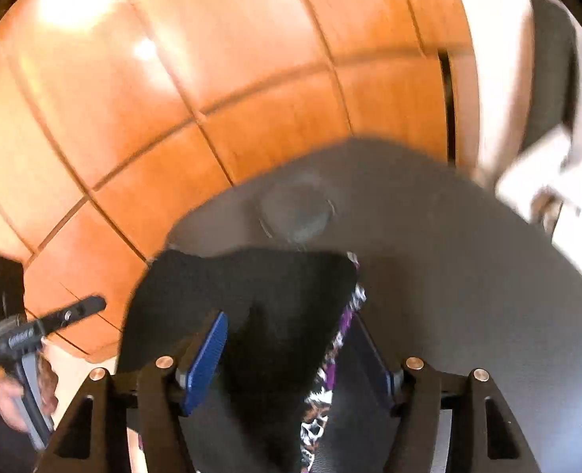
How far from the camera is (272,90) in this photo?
0.59 metres

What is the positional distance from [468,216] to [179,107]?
66.9cm

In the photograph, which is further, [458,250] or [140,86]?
[140,86]

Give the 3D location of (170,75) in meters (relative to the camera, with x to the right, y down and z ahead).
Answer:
(-0.299, -0.411, 0.461)

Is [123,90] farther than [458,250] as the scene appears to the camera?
Yes

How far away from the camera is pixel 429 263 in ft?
0.91

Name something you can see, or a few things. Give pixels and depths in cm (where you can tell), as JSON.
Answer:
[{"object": "purple patterned cloth", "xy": [344, 327]}, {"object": "table", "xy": [466, 288], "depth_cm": 23.2}]

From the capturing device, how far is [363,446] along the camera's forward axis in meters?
0.16

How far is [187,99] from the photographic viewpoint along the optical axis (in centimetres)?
51.6

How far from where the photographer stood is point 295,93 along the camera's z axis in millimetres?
615

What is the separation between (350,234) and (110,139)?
63.7 centimetres

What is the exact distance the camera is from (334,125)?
0.71 meters

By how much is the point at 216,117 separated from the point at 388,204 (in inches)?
19.07

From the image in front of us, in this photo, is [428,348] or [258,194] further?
[258,194]

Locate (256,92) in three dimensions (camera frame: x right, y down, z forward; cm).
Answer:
(-9.2, -39.3, 57.4)

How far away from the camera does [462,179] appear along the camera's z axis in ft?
1.16

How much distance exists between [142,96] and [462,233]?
0.74 metres

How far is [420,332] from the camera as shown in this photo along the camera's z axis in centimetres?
22.3
